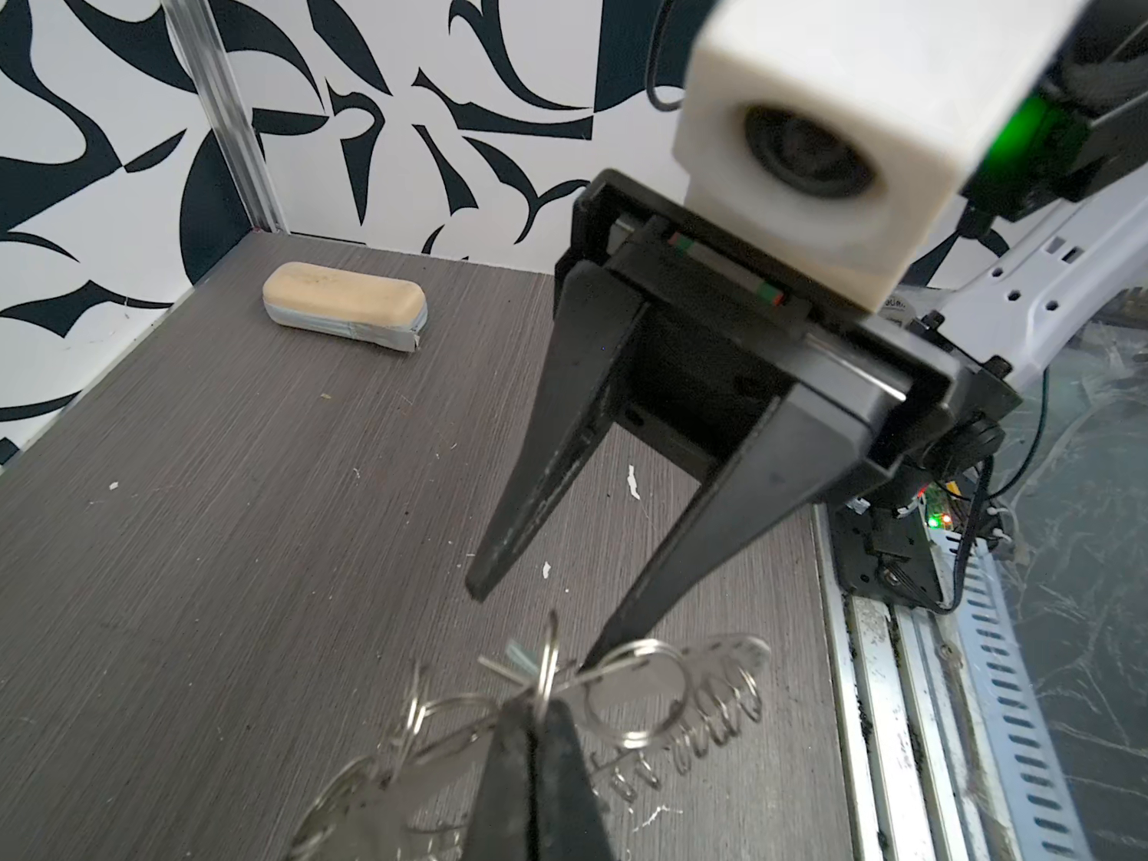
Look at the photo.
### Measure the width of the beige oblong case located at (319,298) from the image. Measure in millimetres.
70 millimetres.

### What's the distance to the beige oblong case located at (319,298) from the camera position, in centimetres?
54.9 centimetres.

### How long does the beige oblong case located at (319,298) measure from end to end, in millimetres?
182 millimetres.

